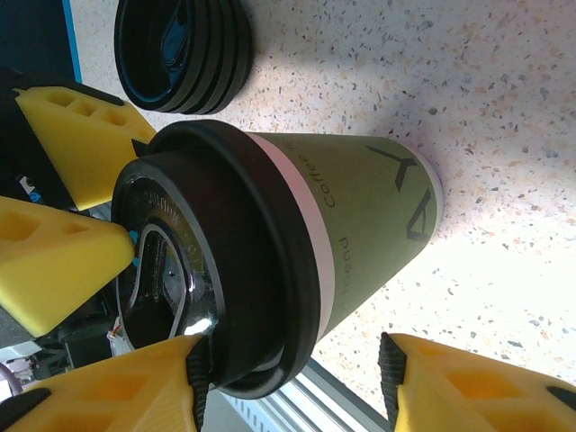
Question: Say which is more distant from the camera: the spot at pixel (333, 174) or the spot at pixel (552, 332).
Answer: the spot at pixel (552, 332)

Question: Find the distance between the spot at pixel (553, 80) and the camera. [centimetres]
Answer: roughly 12.5 centimetres

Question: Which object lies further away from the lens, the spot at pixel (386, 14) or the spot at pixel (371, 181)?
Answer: the spot at pixel (386, 14)

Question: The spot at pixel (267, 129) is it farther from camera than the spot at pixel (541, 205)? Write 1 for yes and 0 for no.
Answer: 1

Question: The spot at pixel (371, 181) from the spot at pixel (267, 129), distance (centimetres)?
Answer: roughly 14.2 centimetres

